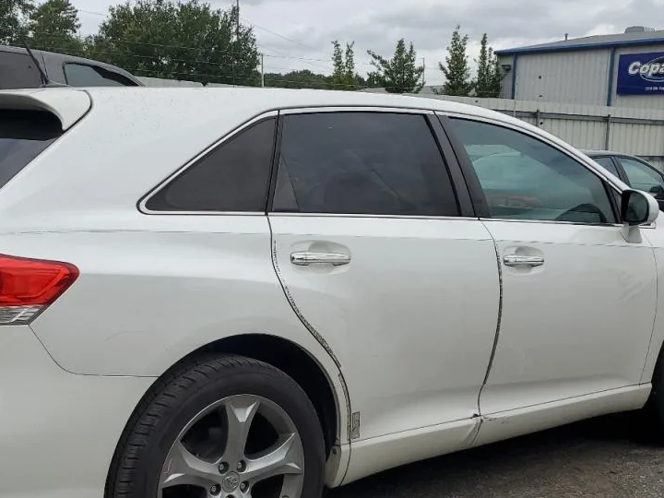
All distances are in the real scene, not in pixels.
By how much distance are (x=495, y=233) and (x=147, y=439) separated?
5.40 feet

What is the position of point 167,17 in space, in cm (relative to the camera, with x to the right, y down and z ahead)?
(-983, -1378, 5604)

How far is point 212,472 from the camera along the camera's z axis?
8.95 feet

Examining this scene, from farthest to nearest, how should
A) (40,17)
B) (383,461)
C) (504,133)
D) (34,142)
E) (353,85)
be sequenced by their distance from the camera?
1. (40,17)
2. (353,85)
3. (504,133)
4. (383,461)
5. (34,142)

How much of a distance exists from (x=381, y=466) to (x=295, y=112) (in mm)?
1275

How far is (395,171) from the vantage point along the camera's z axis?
344 centimetres

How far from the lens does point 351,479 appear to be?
10.6 ft

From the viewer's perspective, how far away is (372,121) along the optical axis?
3.49 m

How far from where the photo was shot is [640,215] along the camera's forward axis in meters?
4.18

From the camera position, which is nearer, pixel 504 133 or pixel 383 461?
pixel 383 461

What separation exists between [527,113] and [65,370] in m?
18.8

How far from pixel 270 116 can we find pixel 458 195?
0.85 meters

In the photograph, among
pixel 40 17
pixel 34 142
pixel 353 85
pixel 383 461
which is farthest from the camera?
pixel 40 17

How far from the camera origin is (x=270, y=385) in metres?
2.81

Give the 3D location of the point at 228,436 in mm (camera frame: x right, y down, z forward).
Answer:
(-311, 561, 2756)

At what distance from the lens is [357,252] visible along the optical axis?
10.2ft

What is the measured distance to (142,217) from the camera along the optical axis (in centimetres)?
270

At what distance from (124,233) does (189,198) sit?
0.92 ft

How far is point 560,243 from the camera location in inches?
151

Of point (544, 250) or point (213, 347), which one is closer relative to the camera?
point (213, 347)

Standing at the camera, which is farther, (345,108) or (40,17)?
(40,17)

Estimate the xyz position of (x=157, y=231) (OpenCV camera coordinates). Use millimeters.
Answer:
(-507, -50, 2691)

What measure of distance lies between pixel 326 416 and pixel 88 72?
532 centimetres
